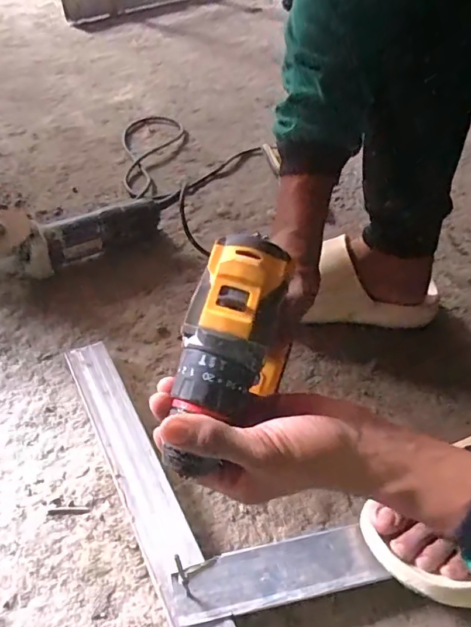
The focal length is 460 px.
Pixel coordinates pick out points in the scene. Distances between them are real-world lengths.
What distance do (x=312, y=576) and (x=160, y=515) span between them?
0.457ft

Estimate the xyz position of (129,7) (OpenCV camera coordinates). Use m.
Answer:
(-0.299, -0.833, 1.325)

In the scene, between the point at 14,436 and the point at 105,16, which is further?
the point at 105,16

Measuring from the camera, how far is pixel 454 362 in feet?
1.95

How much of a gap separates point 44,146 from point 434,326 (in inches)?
29.01

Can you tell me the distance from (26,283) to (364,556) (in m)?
0.51

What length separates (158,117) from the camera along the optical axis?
3.121 ft

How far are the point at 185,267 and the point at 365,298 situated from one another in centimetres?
24.6

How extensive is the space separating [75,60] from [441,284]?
96.7 cm

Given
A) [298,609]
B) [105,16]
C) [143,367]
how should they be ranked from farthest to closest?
[105,16] → [143,367] → [298,609]

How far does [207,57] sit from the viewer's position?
1.17 m

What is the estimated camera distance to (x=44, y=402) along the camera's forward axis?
0.49m

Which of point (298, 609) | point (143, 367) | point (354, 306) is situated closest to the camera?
point (298, 609)

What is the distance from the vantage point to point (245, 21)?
52.43 inches

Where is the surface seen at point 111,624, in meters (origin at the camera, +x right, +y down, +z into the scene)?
(-0.101, 0.256, 0.347)

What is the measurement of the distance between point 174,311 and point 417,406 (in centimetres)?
31.3

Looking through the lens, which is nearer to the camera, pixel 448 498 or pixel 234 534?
pixel 448 498

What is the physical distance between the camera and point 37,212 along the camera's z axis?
28.50 inches

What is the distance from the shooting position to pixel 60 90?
40.08 inches

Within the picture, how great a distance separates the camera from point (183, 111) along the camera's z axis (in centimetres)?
98.3

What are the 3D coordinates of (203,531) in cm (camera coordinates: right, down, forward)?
(-3.0, 20.3, 41.1)

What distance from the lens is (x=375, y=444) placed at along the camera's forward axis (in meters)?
0.27

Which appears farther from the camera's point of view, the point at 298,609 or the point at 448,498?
the point at 298,609
